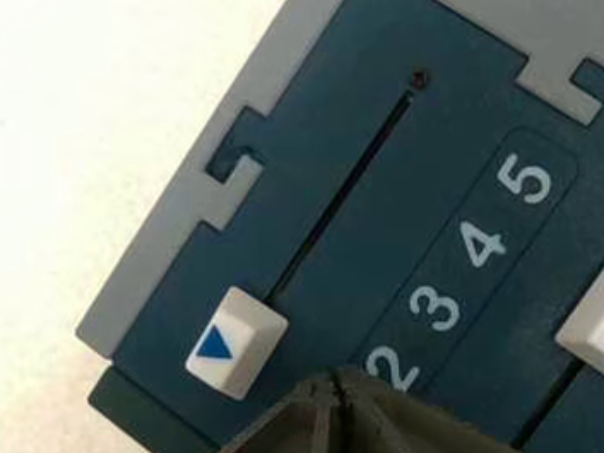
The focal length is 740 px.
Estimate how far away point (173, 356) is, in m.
0.160
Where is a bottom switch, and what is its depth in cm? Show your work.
Location: (245, 329)
Edges: (210, 386), (261, 303)
Size in the image = √((261 − 210)² + (386 − 303)²) = 97 px
True size ≈ 1.9 cm
Depth = focal length × true size ÷ size in the image = 740 × 1.9 ÷ 97 = 14.5 cm
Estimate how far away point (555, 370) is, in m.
0.144
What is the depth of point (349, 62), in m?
0.151
